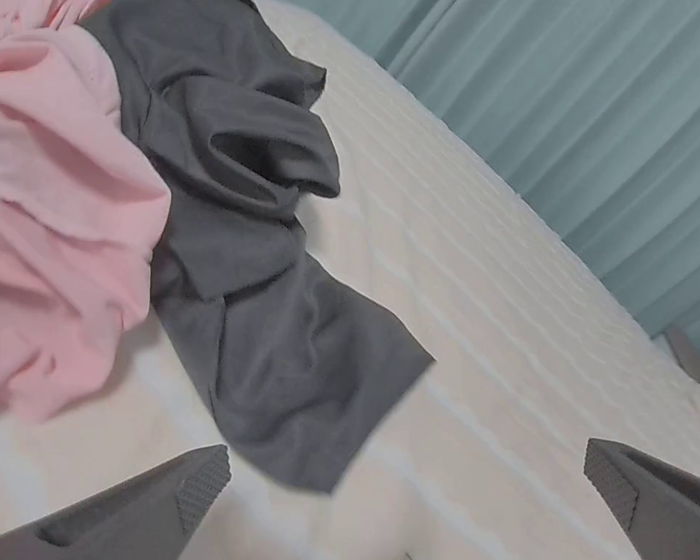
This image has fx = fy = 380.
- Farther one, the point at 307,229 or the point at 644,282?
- the point at 644,282
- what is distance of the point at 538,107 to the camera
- approx. 40.5 inches
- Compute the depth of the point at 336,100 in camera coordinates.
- approx. 22.3 inches
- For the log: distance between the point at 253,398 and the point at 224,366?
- approx. 0.8 inches
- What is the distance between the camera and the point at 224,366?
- approx. 7.1 inches
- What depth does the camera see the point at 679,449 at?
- approx. 18.3 inches
